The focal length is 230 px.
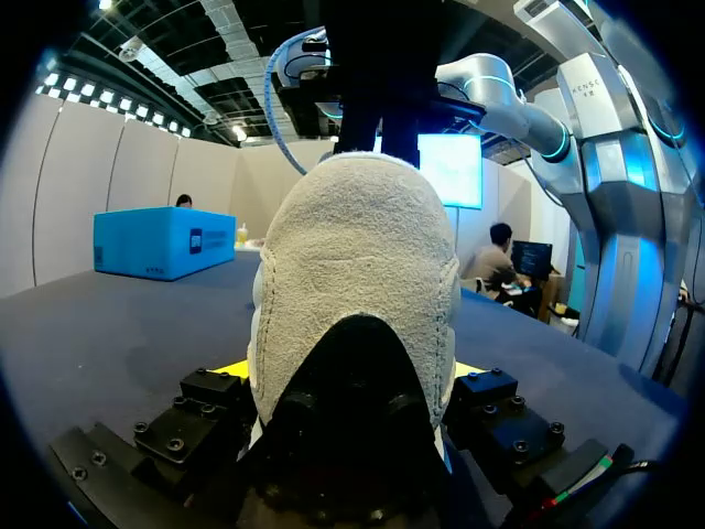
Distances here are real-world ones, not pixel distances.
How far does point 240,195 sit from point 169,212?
2.454m

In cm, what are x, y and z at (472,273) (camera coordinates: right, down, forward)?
(104.3, 3.4, 182.0)

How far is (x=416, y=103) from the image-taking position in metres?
0.109

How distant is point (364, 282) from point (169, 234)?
438mm

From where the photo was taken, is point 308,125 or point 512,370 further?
point 308,125

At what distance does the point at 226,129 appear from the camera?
4223 millimetres

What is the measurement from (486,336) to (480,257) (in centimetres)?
182.2

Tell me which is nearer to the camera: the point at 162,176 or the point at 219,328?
the point at 219,328

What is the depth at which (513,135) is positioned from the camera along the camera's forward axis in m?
0.355

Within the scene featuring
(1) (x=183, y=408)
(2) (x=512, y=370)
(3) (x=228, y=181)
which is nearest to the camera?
(1) (x=183, y=408)

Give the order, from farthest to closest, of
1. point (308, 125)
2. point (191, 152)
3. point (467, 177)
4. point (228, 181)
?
1. point (308, 125)
2. point (228, 181)
3. point (191, 152)
4. point (467, 177)

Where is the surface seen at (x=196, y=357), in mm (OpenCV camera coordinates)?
(-123, 70, 147)

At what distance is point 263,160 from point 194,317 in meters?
2.646

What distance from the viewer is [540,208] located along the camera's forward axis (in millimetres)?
2210

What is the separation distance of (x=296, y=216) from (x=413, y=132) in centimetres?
9.9

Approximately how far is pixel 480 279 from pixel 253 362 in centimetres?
193.8

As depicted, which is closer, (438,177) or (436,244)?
(436,244)

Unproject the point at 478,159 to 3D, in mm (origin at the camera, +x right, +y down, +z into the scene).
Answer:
(1029, -892, 1522)

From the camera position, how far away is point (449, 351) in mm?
62

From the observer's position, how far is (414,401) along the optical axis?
49 millimetres

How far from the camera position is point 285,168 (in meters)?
2.330

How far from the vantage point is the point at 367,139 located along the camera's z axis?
0.390ft

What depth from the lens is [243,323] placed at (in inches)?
9.10
